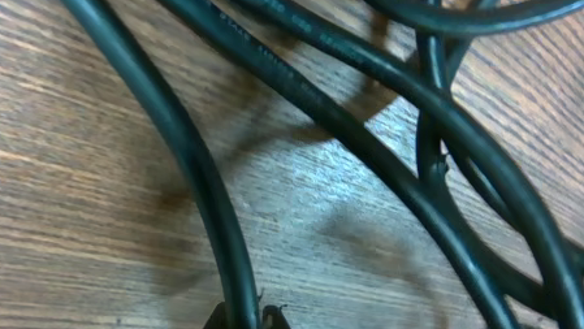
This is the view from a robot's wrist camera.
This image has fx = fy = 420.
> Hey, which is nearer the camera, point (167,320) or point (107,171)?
point (107,171)
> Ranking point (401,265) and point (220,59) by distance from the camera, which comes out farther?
point (401,265)
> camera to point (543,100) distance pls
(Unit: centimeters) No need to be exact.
14 cm
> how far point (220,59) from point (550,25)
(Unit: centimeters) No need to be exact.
10 cm
